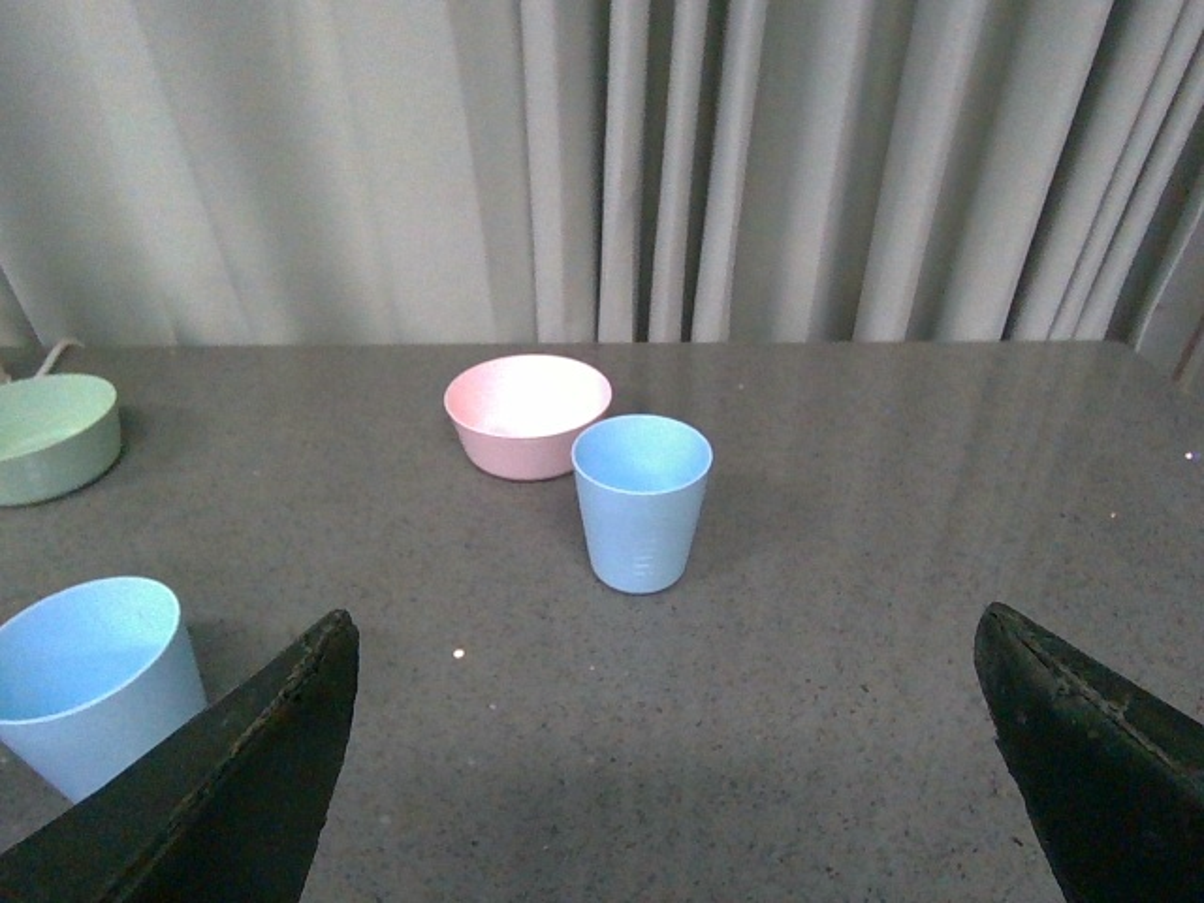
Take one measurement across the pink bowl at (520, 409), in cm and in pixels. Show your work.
Physical size ~ 11.1 cm
Edge pixels: (450, 416), (601, 416)
Size in pixels = 601 - 450 = 151 px
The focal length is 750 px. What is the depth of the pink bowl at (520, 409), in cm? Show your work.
Distance from the camera = focal length * physical size / size in pixels = 750 * 11.1 / 151 = 55.1 cm
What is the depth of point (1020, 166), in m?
0.627
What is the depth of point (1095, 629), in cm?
41.1
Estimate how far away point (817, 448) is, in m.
0.573
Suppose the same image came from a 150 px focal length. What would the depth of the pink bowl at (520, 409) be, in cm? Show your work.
Distance from the camera = focal length * physical size / size in pixels = 150 * 11.1 / 151 = 11.0 cm
